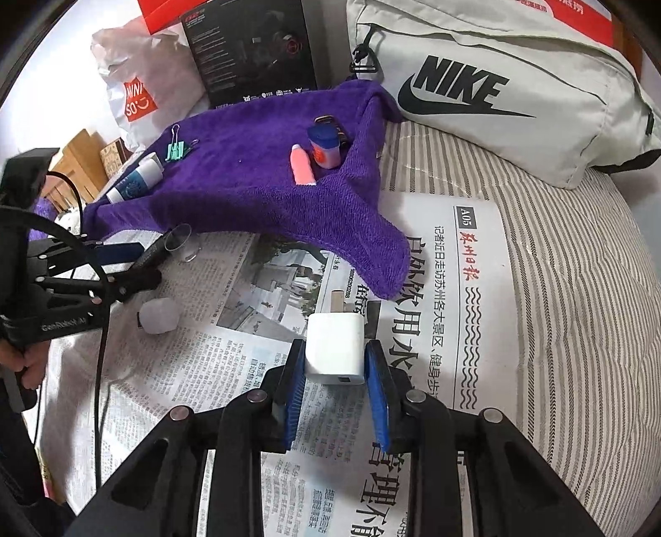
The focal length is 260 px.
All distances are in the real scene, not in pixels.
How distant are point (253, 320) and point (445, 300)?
0.360ft

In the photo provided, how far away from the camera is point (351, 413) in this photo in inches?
4.10

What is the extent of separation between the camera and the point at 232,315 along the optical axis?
148 mm

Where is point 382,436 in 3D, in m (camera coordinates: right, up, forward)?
(0.016, -0.051, 0.064)

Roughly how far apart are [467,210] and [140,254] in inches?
10.53

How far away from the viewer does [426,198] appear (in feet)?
0.57

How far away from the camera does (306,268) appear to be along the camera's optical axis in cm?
15.9

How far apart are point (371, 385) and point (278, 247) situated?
115 millimetres

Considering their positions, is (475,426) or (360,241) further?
(360,241)

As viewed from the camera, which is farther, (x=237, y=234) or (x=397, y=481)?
(x=237, y=234)

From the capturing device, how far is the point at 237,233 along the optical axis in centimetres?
18.9

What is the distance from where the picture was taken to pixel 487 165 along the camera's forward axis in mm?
202

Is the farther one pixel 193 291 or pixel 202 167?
pixel 202 167

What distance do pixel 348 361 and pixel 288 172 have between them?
17.6 cm

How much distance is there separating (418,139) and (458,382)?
0.764 ft

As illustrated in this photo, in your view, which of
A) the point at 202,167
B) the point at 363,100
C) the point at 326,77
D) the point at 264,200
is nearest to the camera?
the point at 264,200

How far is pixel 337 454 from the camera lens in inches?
3.59

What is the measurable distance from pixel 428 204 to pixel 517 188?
0.10m

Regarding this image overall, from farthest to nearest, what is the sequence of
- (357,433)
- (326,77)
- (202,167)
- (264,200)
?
(326,77), (202,167), (264,200), (357,433)

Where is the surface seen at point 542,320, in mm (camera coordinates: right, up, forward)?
(128, -30, 113)

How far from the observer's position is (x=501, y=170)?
19.6 centimetres

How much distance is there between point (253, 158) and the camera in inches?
9.57

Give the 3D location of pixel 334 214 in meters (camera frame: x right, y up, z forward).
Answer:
(0.002, 0.030, 0.140)
